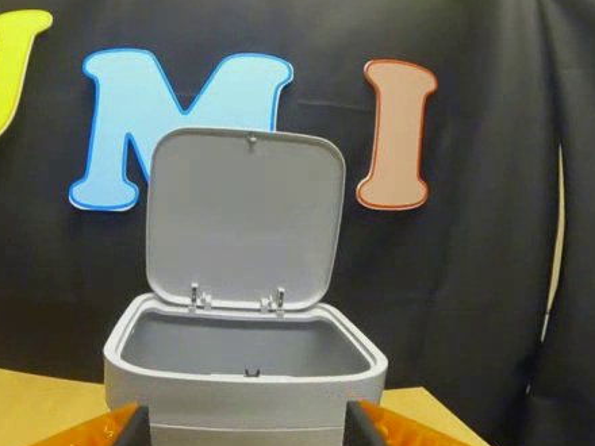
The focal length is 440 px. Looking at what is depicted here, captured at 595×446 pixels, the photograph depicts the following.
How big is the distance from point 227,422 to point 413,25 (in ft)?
2.641

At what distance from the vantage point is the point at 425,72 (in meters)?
0.742

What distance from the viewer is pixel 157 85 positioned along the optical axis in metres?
0.623

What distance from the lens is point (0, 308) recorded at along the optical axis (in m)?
0.611

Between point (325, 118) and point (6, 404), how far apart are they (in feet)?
2.494

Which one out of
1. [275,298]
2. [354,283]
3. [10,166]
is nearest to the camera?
[275,298]

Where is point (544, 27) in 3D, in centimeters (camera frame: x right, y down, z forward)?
(55.3, -47.7, 73.6)

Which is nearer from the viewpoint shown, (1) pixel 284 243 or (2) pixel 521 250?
(1) pixel 284 243

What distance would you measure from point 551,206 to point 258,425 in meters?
0.755

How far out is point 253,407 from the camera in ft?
0.824

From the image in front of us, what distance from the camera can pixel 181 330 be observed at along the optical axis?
426 millimetres

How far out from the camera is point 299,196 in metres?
0.425

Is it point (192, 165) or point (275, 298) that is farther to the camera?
point (275, 298)

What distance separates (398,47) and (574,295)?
0.620 metres

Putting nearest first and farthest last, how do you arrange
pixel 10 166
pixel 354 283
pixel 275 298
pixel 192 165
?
1. pixel 192 165
2. pixel 275 298
3. pixel 10 166
4. pixel 354 283

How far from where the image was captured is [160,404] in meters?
0.239

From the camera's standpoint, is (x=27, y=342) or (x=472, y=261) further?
(x=472, y=261)

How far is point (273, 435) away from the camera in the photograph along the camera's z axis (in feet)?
0.851

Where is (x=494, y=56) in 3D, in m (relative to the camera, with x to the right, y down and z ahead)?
(0.422, -0.392, 0.774)

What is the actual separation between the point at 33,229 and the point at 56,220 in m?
0.046

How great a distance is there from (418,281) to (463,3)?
0.669 metres

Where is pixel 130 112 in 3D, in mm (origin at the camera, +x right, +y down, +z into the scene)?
(-258, -198, 617)

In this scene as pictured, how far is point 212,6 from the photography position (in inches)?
25.49
